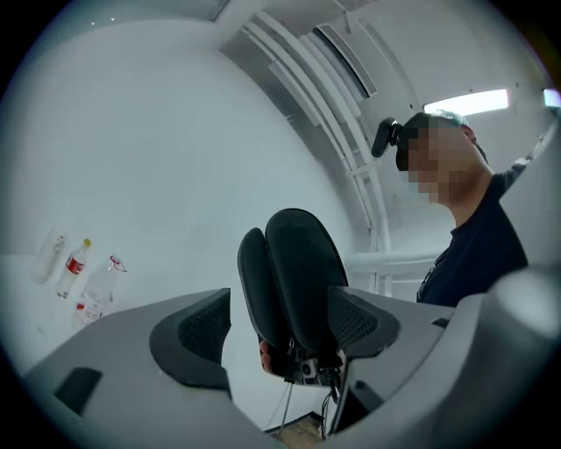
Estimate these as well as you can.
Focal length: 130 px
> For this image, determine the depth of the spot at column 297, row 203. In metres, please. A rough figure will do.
1.05
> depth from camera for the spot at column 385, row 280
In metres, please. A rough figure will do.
1.35
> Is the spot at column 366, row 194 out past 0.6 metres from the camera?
yep
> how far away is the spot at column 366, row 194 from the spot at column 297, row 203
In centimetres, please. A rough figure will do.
116
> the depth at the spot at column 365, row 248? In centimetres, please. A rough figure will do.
187
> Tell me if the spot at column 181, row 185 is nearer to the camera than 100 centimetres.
yep
